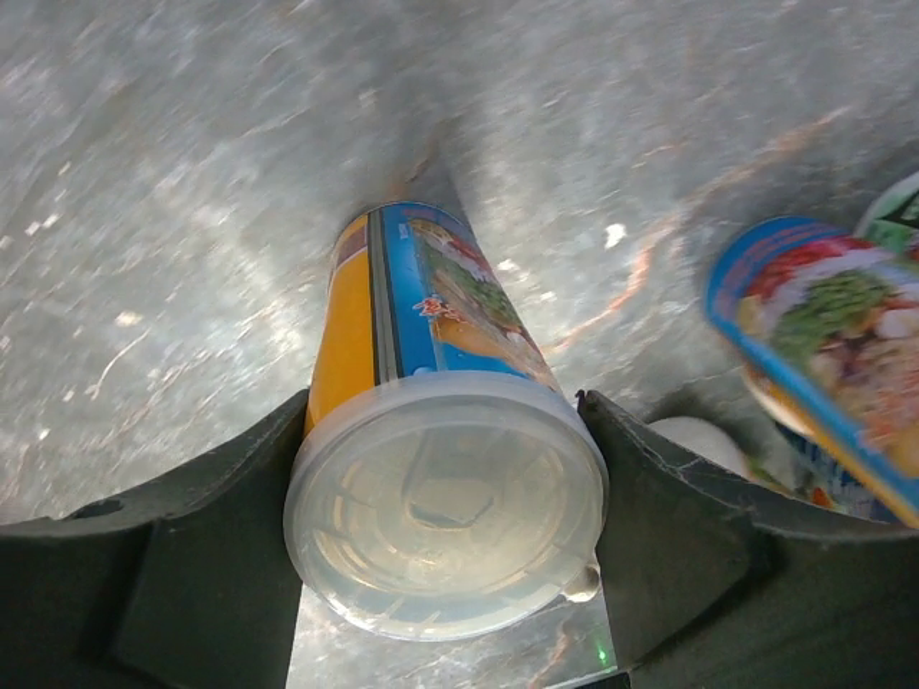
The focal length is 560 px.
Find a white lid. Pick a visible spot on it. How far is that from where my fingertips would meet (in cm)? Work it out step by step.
Where the fingertips would meet: at (452, 409), depth ≈ 14.9 cm
White lid: at (445, 510), depth ≈ 10.7 cm
Forward = object depth - fingertip depth = 10.7 - 14.9 = -4.2 cm
Right of the fingertips ≈ -0.1 cm
Down from the fingertips ≈ 1.4 cm
Total distance = sqrt(forward^2 + right^2 + down^2) = sqrt((-4.2)^2 + (-0.1)^2 + 1.4^2) = 4.4 cm
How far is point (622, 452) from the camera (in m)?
0.115
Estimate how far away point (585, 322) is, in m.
0.257
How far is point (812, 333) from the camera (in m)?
0.191
